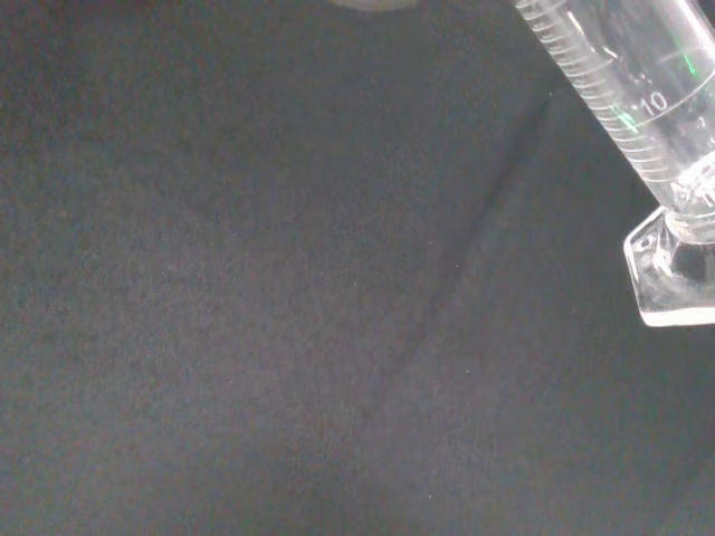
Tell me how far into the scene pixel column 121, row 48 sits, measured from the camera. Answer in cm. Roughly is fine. 26 cm
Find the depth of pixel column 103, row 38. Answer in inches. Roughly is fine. 10 in
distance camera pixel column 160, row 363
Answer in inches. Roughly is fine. 12 in
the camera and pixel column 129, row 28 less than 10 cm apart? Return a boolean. false
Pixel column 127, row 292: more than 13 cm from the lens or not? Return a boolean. true
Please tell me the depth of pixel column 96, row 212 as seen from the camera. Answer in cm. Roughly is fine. 28 cm
